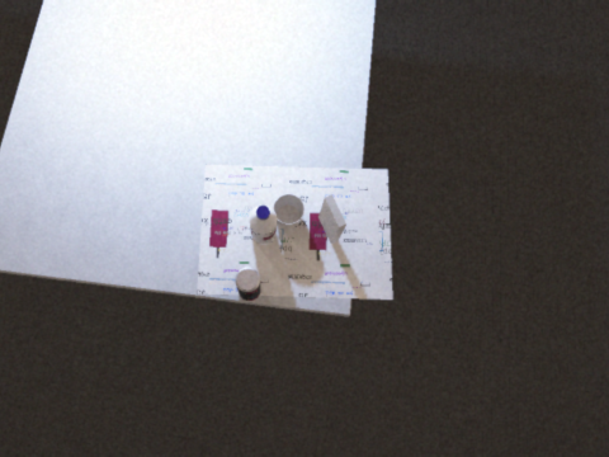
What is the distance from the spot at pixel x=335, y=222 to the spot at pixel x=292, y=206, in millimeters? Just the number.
177
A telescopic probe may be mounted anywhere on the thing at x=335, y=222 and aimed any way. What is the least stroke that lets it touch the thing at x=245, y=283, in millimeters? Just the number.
197
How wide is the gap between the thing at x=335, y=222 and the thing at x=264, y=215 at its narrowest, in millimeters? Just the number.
108
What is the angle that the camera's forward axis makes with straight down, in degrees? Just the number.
17
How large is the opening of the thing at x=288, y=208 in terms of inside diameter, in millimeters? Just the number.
72
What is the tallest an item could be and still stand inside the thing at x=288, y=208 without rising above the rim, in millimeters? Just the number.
58
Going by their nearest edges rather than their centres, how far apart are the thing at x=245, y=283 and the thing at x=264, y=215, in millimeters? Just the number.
86
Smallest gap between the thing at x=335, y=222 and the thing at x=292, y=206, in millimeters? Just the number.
37
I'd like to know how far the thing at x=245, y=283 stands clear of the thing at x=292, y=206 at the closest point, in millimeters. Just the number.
138
